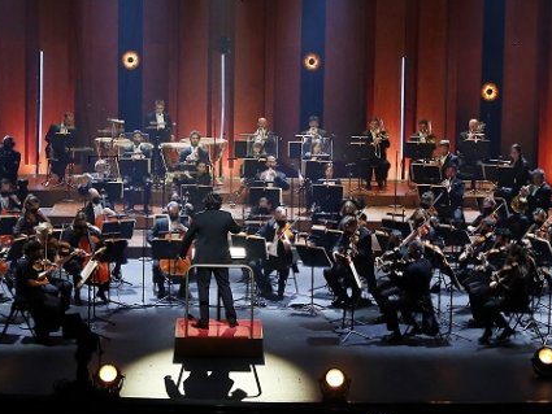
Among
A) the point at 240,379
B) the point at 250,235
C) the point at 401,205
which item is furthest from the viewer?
the point at 401,205

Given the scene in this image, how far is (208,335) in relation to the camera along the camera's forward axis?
1324 cm

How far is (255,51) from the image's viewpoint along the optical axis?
912 inches

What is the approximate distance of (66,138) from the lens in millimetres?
20147

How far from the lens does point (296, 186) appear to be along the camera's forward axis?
20.3m

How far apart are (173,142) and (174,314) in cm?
689

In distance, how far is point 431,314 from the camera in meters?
14.1

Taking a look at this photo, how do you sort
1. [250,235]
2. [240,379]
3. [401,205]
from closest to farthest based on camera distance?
[240,379] → [250,235] → [401,205]

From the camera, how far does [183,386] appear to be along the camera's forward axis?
40.9 ft

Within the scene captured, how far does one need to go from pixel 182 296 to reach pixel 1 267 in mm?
2301

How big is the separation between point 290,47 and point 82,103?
3.82 metres

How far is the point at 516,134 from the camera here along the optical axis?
74.4 ft

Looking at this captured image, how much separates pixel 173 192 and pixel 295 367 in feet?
22.9

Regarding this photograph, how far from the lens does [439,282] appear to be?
1539 cm

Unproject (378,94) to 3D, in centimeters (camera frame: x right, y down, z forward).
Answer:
(180, -198, 2298)

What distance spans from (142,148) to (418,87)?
18.6ft

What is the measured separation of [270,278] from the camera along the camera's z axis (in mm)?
16355

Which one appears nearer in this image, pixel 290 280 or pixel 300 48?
pixel 290 280

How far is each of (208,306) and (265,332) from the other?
109cm

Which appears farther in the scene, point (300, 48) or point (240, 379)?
point (300, 48)

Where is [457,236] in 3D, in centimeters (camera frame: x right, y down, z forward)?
(218, 36, 1588)

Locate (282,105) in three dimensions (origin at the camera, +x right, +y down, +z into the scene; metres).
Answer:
(0.12, -1.81, 23.35)

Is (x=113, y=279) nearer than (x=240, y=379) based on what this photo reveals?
No
